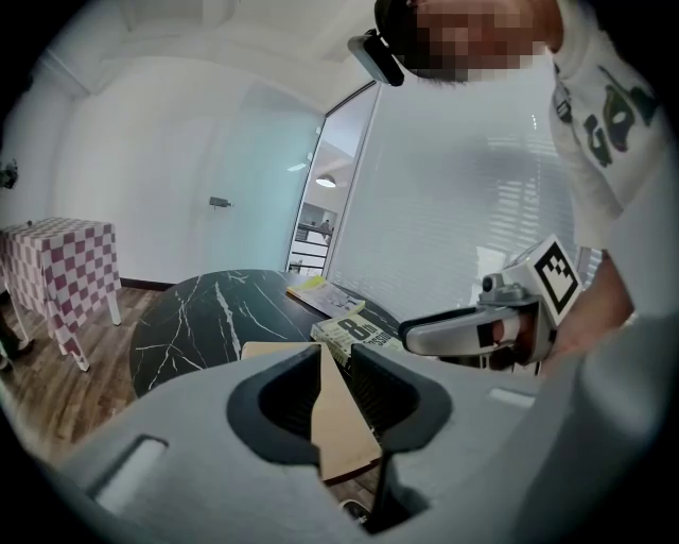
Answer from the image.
What's the distance to pixel x=286, y=242 from the camera position in centimeters? Answer in JSON.

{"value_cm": 178.0}

What's the distance to the round black marble table at x=203, y=320 from the camera position in centimeters? Answer in JSON.

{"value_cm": 30.1}

What's the distance to pixel x=231, y=164 from the camera position in centimeters? Answer in JSON.

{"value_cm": 119.2}

What's the distance to pixel x=272, y=271 from the camera position in centimeters? Answer in JSON.

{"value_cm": 76.2}

